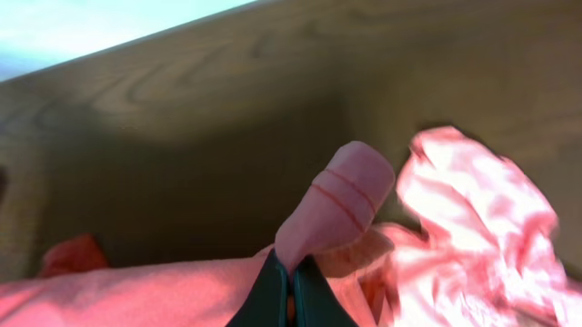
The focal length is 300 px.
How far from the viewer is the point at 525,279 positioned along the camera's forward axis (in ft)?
1.175

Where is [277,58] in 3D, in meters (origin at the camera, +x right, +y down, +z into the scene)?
(-0.017, -0.168, 0.478)

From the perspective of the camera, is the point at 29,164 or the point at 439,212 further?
the point at 29,164

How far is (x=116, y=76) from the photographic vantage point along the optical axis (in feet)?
1.761

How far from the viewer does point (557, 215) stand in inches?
14.66

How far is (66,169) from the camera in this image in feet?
1.751

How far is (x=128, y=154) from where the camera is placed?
1.678 feet

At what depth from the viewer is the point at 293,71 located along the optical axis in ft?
1.542

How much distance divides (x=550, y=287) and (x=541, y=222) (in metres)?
0.078

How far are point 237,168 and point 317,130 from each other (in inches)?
5.47

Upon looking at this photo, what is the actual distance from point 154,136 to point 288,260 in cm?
48.5

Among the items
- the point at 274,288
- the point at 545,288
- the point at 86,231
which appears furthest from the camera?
the point at 86,231

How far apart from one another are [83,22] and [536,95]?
26.52 inches

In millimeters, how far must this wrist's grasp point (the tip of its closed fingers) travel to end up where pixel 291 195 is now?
351

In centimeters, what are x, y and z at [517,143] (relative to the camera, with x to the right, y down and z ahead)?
(30.9, -2.6, 39.3)

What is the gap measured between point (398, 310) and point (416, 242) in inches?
3.50

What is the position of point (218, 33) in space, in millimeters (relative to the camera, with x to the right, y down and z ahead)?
(-120, -222, 505)

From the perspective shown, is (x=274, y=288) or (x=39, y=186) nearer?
(x=274, y=288)

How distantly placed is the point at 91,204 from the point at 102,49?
0.921 feet

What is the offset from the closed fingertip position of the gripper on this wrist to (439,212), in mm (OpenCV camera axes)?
(198, 30, 289)

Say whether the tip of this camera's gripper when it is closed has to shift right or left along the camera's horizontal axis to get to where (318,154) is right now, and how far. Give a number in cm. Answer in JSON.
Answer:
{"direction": "right", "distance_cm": 4.6}

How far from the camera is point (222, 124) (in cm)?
48.3

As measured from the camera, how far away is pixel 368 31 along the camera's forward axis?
1.490ft

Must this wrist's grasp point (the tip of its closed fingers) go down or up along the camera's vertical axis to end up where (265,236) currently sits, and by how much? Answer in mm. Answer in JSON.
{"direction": "down", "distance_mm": 78}

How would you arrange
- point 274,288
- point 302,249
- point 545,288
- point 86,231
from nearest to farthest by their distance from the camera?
point 274,288, point 302,249, point 545,288, point 86,231

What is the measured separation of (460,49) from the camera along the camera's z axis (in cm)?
42.4

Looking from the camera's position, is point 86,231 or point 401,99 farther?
point 86,231
